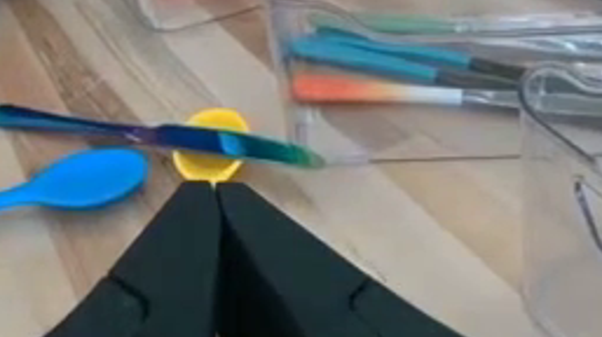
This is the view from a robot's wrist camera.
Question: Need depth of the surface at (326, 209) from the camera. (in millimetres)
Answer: Around 410 mm.

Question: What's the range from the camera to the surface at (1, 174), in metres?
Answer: Around 0.438 m.

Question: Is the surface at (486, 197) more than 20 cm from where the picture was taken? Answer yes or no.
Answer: Yes.

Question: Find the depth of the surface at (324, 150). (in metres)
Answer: Around 0.445 m.

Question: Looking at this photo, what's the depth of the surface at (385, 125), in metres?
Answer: Around 0.463 m.

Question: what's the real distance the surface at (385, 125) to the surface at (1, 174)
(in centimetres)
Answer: Around 22.9 cm.

